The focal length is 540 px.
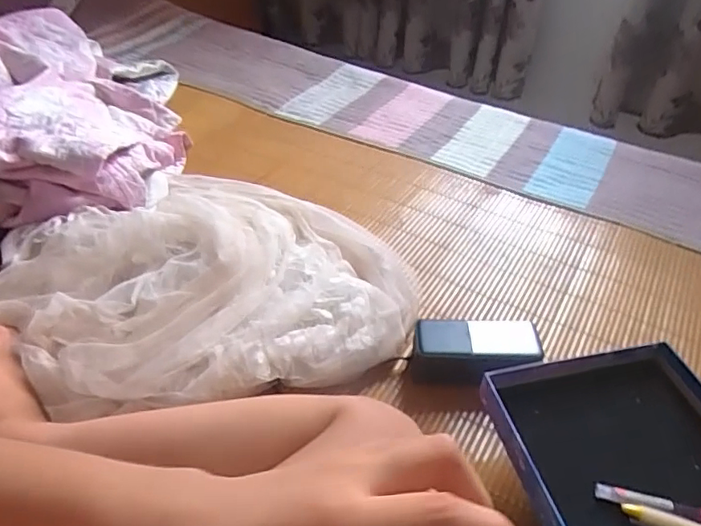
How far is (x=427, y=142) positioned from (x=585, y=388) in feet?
2.202

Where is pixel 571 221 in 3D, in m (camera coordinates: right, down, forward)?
(0.340, -0.064, 0.815)

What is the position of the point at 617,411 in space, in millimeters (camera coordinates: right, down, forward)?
(240, 133, 477)

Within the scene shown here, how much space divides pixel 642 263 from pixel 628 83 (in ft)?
2.870

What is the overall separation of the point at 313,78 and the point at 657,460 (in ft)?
3.831

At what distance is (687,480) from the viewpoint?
0.432 metres

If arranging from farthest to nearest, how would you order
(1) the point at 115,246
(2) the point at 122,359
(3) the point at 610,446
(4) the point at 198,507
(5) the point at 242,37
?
1. (5) the point at 242,37
2. (1) the point at 115,246
3. (2) the point at 122,359
4. (3) the point at 610,446
5. (4) the point at 198,507

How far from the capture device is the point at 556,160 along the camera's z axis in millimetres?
965

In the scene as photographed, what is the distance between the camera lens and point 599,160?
95.0cm

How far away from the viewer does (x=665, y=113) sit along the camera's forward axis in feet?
4.656

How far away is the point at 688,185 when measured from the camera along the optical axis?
900 millimetres

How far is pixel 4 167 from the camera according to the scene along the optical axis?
0.691 meters

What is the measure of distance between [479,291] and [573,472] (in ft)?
0.957

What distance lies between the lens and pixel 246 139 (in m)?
1.065

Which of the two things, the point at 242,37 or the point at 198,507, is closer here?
the point at 198,507

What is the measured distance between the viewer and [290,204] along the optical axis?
0.777 m

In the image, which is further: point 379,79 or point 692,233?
point 379,79

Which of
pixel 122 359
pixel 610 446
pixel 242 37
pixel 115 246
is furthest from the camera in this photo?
pixel 242 37

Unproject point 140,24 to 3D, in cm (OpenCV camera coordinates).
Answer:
(-70.7, -81.2, 187.6)

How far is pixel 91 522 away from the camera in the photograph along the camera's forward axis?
0.680 feet

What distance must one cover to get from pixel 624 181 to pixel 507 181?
0.201m

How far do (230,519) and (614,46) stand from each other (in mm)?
1571

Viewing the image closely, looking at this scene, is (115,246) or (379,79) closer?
(115,246)
